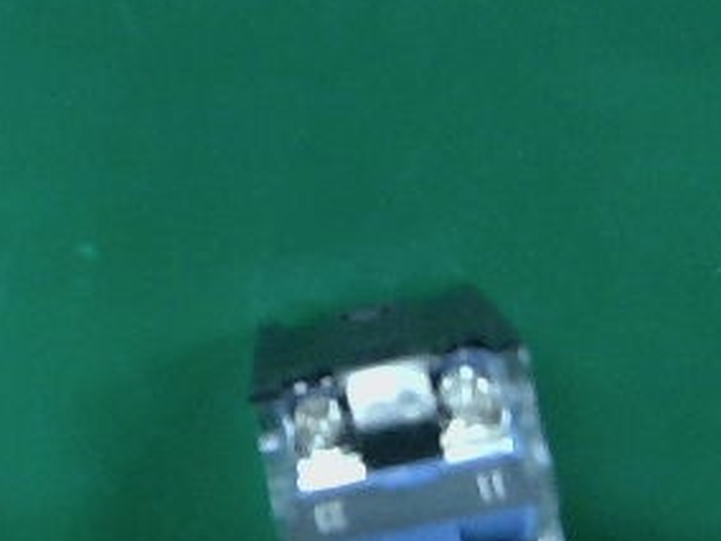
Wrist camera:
Tell me the distance between the surface at x=123, y=501 and the surface at x=397, y=64. [centimetres]
6.5 cm.
Distance from the surface at x=67, y=415 to the surface at x=615, y=463? [centimetres]
7.0 cm.
What distance separates the surface at x=67, y=415 from the camera? [centimetres]
14.8 cm.
From where this photo was taken, how far away is the surface at x=123, y=501? [centimetres]
15.0 cm.
